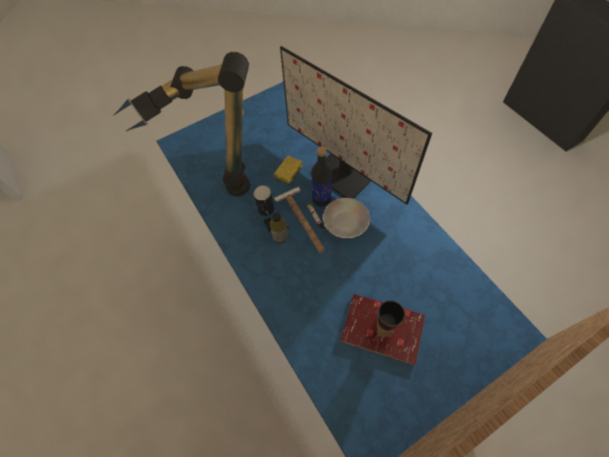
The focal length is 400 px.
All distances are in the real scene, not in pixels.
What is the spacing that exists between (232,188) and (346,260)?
54.7 cm

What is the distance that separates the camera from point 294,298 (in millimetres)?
1428

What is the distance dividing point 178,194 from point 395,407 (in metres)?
2.085

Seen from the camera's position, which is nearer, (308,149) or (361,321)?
(361,321)

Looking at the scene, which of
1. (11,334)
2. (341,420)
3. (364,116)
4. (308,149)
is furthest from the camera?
(11,334)

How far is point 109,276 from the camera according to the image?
8.219 ft

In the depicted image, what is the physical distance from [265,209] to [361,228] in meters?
0.373

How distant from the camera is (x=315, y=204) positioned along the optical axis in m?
1.613

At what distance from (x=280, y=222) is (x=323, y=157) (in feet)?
0.891

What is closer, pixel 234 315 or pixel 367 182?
pixel 367 182

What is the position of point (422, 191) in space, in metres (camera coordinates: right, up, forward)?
(0.796, 0.248, 2.726)

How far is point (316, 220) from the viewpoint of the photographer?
156.6 cm

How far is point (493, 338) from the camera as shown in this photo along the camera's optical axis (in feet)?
4.377

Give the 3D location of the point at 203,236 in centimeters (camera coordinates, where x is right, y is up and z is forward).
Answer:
(-65.9, -5.3, 262.0)

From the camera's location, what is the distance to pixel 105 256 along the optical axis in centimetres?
257.5

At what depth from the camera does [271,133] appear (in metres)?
1.813

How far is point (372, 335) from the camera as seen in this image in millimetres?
1330

